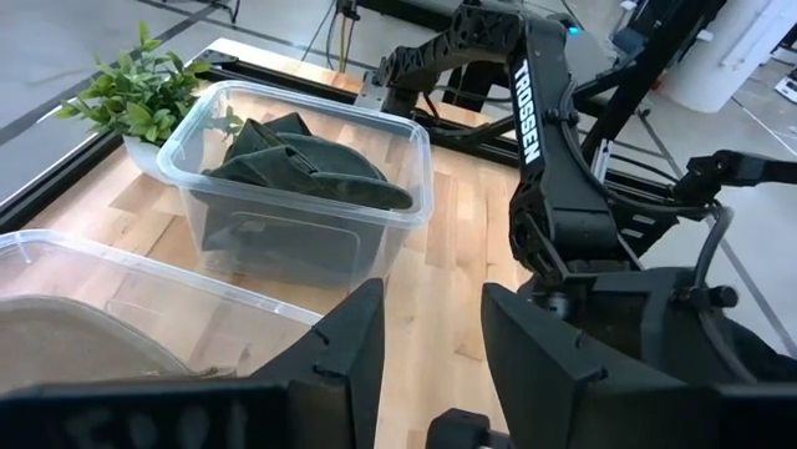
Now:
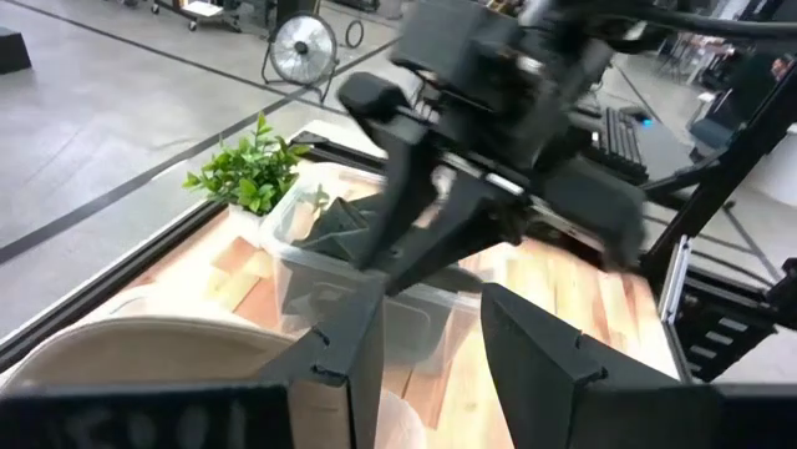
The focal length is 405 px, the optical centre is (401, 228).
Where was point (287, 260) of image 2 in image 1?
[195, 190]
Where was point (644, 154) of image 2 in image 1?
[569, 58]
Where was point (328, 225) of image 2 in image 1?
[241, 150]
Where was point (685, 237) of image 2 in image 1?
[605, 141]
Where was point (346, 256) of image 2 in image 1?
[262, 181]
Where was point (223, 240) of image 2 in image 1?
[124, 178]
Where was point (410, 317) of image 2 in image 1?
[337, 239]
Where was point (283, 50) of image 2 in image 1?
out of view
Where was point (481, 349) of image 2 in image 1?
[416, 265]
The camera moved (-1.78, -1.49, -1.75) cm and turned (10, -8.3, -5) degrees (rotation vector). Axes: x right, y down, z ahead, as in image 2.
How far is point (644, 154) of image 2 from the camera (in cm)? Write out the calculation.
In image 1: (569, 58)
Lens distortion: small
With the camera's turn undone = (569, 58) rotated by (-10, 8.3, 5) degrees = (643, 145)
Parallax in y = 145 - 154 = -9 px, too small to triangulate
Depth by eye ~ 106.9 cm
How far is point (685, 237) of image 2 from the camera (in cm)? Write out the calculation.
In image 1: (605, 141)
Lens distortion: small
With the camera's turn undone = (605, 141) rotated by (-10, 8.3, 5) degrees = (684, 230)
Parallax in y = 230 - 237 = -7 px, too small to triangulate
Depth by eye ~ 74.6 cm
